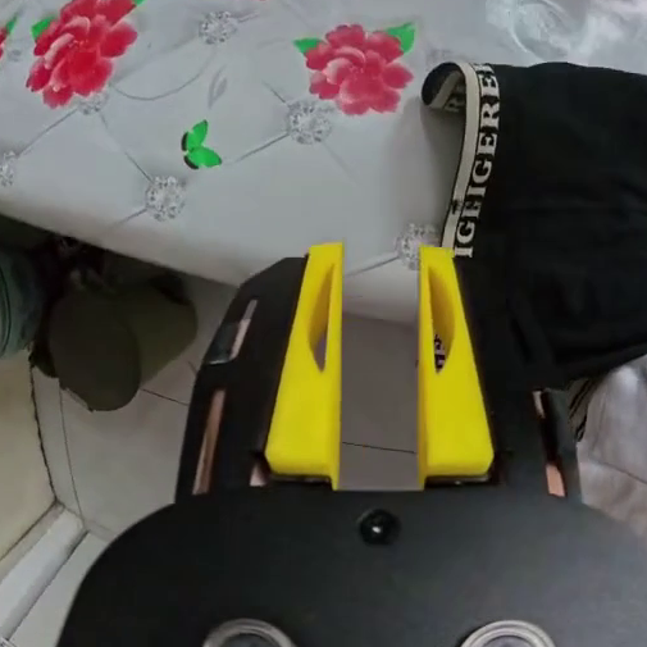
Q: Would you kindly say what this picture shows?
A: A black gripper with two yellow fingers is held in front of a flower-patterned surface with a black garment lying on it.
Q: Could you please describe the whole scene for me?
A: A black gripper with yellow fingers reaches towards a pale surface covered in a floral print, where a dark piece of clothing with a lettered band hangs over the edge on the right. Below the surface is a light tiled floor, and some dark olive-green items sit in the shadows on the left.
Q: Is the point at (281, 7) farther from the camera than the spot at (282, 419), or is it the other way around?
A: the point at (281, 7)
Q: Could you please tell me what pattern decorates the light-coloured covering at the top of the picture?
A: Red flowers with green leaves and jewel-like shapes
